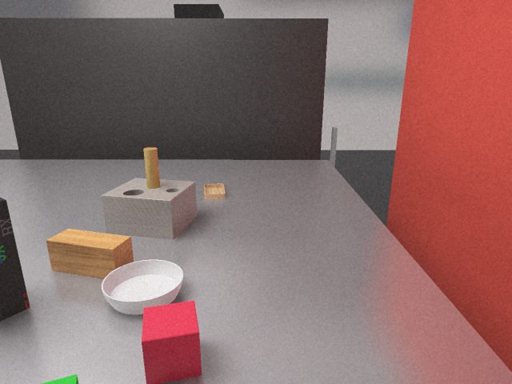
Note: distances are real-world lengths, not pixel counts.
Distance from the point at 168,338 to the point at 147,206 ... 293 millimeters
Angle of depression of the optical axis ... 18 deg
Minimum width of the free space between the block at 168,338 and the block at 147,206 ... 231 millimeters
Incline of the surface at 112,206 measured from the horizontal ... 90 deg
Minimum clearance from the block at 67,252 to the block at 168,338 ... 134 millimeters
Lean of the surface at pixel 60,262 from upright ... 0 deg
